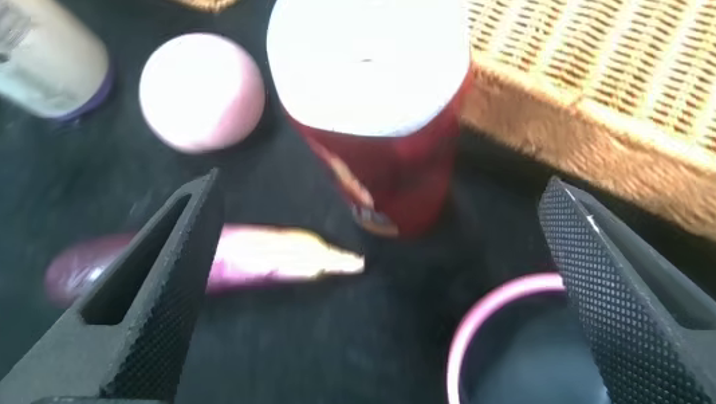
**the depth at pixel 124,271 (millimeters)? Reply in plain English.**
The distance between the lens and pixel 124,271 is 86 mm.

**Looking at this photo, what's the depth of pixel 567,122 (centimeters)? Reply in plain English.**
From the lens, pixel 567,122 is about 19.0 cm away.

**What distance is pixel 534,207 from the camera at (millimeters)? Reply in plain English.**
Looking through the camera, pixel 534,207 is about 236 mm away.

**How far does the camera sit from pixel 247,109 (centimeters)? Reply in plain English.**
Pixel 247,109 lies at roughly 24.3 cm from the camera.

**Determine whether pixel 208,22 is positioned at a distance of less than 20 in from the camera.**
Yes.

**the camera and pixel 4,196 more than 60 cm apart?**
No.

